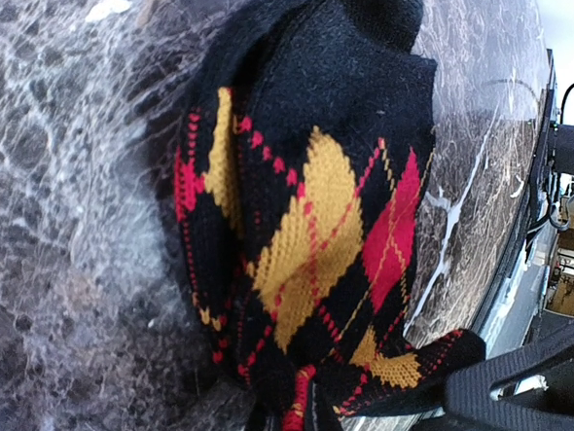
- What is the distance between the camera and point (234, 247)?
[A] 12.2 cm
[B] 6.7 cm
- B
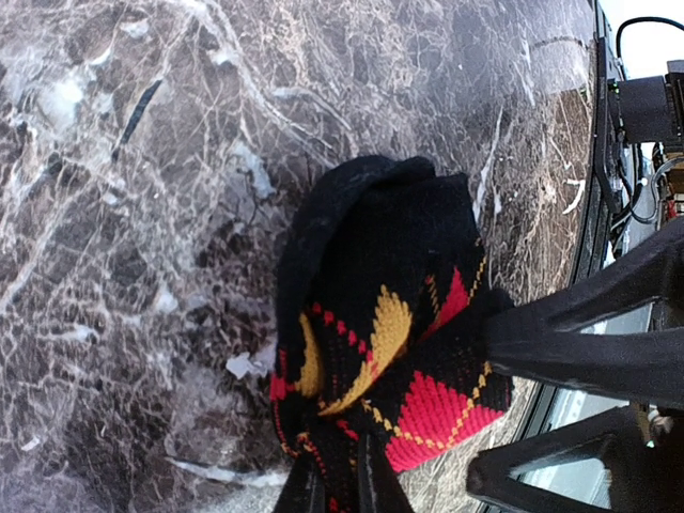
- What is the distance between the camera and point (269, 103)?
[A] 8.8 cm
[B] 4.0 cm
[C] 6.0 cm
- A
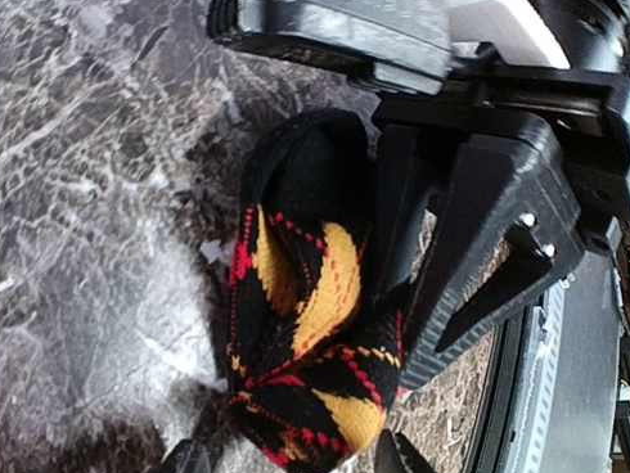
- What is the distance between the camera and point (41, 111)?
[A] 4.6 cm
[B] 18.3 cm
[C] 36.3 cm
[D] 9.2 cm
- D
